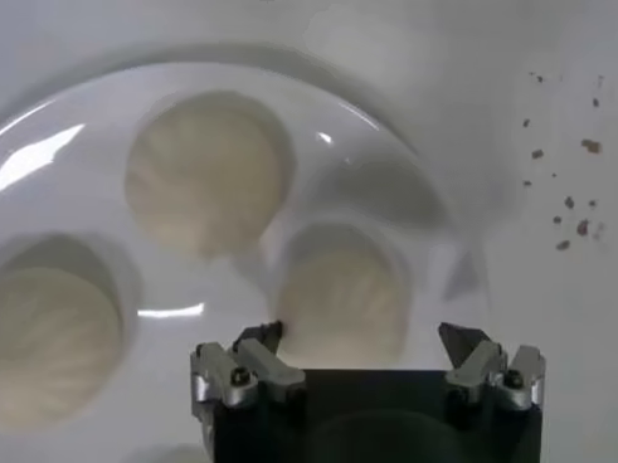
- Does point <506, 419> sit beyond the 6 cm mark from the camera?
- Yes
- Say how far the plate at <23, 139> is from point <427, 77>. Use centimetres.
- 22.4 cm
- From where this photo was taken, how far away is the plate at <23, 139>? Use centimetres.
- 21.4 cm
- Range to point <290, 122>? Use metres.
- 0.230 m
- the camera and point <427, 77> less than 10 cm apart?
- No
